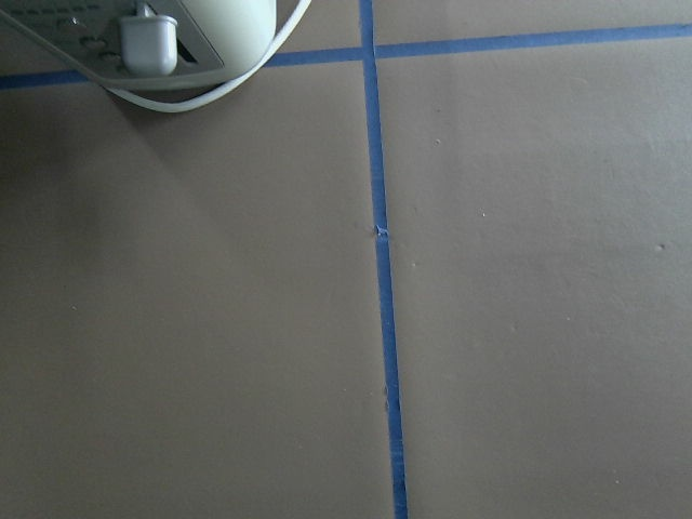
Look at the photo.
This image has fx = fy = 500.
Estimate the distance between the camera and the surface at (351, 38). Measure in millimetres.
Maybe 375 mm.
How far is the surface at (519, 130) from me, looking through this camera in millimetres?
Its depth is about 373 mm.
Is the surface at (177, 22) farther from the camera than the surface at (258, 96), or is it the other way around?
The surface at (258, 96) is farther.
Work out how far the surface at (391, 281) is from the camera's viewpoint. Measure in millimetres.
The depth is 377 mm.
